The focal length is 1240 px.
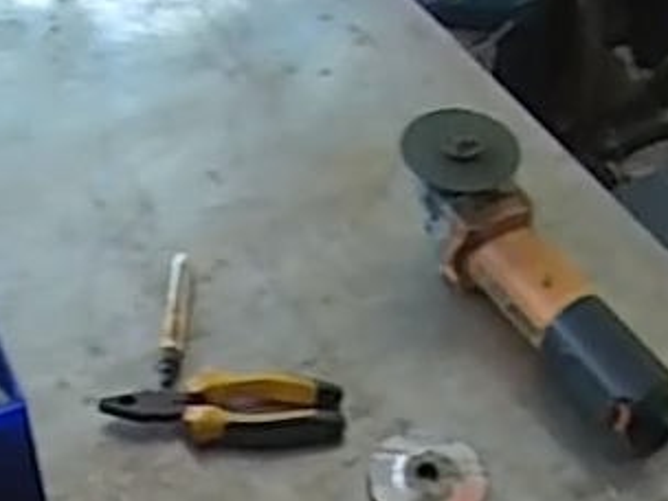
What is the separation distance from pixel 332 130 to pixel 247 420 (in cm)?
44.7

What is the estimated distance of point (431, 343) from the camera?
0.911m

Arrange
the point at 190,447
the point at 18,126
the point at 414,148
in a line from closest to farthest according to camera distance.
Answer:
the point at 190,447, the point at 414,148, the point at 18,126

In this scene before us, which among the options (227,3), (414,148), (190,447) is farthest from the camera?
(227,3)

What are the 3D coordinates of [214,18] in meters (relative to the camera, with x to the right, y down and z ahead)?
(-0.112, -0.217, 1.171)

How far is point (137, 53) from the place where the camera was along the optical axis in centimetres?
114.5

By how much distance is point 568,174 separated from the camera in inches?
44.33

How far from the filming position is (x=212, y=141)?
1.052 meters

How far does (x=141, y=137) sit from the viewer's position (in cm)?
106.9

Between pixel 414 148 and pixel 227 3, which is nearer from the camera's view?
pixel 414 148

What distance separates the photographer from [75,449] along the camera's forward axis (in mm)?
789

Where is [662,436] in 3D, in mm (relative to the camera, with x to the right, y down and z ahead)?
(227, 128, 850)

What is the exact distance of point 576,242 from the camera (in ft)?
3.693

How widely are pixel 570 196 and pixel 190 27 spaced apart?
15.19 inches

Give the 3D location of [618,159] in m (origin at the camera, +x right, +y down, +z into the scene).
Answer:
(0.523, -0.167, 2.273)

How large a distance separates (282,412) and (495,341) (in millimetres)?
173

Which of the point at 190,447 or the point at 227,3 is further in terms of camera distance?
the point at 227,3

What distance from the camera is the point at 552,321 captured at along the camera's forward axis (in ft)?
2.851

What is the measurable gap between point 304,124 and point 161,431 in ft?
1.474

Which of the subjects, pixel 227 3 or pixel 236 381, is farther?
pixel 227 3

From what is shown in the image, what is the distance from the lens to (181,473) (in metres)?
0.795

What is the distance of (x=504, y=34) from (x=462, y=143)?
1299 millimetres

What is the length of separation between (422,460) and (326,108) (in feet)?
1.493
